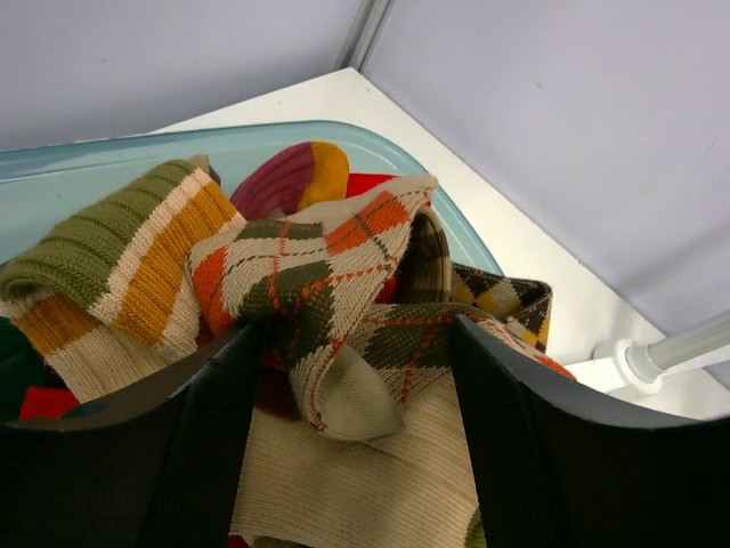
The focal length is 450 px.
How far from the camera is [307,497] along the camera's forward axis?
0.461 ft

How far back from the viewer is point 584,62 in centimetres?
44.6

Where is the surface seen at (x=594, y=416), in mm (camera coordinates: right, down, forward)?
(36, 22, 70)

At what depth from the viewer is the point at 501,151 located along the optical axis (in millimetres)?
539

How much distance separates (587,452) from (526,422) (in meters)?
0.02

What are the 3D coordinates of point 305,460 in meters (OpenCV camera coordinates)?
(-0.020, 0.059, 0.144)

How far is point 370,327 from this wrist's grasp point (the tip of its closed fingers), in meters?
0.005

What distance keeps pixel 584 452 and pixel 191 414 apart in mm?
69

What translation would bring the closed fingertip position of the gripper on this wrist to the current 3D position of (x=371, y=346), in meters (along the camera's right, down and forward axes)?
(0.005, 0.005, 0.001)

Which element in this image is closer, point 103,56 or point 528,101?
point 103,56

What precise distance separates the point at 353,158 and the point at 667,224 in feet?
1.23

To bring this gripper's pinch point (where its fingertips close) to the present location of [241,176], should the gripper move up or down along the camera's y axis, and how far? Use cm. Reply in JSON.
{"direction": "up", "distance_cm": 7.9}

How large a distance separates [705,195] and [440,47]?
32.2cm

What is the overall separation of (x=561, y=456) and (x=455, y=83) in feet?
1.74

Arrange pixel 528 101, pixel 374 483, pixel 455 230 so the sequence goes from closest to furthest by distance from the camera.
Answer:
pixel 374 483
pixel 455 230
pixel 528 101

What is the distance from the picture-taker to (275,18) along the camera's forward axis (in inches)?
16.85

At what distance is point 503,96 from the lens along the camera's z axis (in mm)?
506

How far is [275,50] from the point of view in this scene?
46.3 centimetres

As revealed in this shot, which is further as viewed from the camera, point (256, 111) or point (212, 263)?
point (256, 111)

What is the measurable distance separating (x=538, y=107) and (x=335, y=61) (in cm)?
25.7

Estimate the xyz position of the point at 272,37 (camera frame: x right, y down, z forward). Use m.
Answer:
(-0.094, -0.239, 0.444)

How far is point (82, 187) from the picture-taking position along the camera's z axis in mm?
226

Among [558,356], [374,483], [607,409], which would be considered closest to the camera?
[607,409]

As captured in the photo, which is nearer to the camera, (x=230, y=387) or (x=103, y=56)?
(x=230, y=387)

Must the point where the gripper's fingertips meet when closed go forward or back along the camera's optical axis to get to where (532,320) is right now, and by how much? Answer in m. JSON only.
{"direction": "forward", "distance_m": 0.077}

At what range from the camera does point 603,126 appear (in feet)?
1.53

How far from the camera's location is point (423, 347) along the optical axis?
0.492 feet
